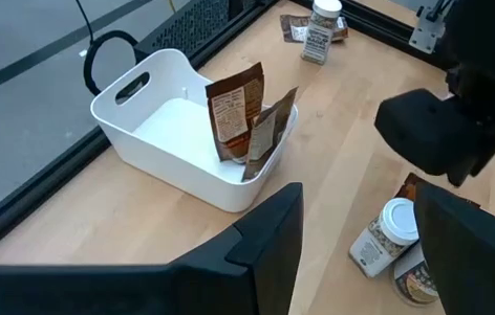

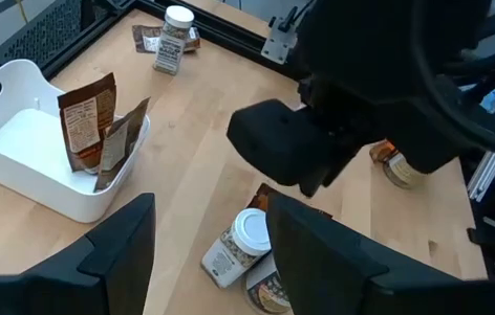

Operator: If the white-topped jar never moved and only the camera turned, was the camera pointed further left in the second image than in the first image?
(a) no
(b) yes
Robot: a
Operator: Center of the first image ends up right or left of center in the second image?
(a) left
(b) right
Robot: a
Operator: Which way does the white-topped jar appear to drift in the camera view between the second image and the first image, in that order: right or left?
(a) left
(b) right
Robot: b
